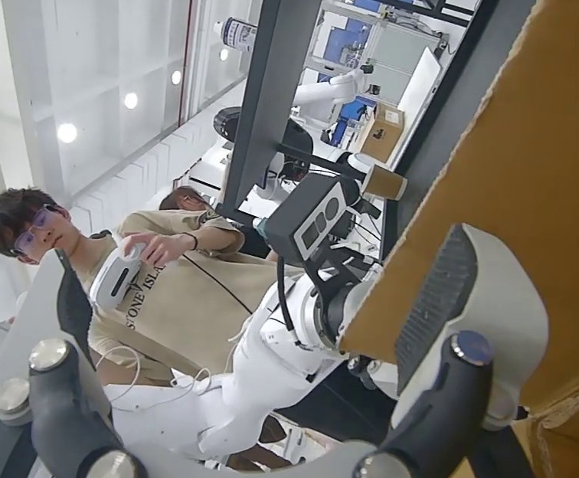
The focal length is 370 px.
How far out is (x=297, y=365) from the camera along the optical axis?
1.362ft

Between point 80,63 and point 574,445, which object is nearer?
point 574,445

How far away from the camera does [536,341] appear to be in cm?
8.2

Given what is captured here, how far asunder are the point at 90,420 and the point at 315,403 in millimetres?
740

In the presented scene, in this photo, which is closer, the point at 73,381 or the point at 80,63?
the point at 73,381

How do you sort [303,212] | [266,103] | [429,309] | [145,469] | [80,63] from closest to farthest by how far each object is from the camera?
[145,469] < [429,309] < [303,212] < [266,103] < [80,63]

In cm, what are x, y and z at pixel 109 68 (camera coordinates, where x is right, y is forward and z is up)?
(-222.6, 423.0, 205.5)

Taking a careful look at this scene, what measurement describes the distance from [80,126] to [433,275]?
4978 mm

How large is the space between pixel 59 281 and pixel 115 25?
5.032 meters

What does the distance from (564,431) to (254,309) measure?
635mm

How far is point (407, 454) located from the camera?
0.066 m

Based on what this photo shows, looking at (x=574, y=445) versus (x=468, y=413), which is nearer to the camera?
(x=468, y=413)

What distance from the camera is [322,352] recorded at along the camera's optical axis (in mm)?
378

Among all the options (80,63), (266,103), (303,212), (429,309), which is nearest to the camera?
(429,309)

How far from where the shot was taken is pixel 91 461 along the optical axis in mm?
63

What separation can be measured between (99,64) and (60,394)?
16.424 feet

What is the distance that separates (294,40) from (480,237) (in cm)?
60.9

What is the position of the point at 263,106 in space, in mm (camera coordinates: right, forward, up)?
(-46, 574, 206)

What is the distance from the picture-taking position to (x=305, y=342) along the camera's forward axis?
38.1 centimetres

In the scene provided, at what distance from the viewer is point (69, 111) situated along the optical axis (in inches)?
155.16

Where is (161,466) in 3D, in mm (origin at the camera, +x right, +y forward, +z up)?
(-21, 62, -37)

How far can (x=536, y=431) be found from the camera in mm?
205

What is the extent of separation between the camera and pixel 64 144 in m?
4.083
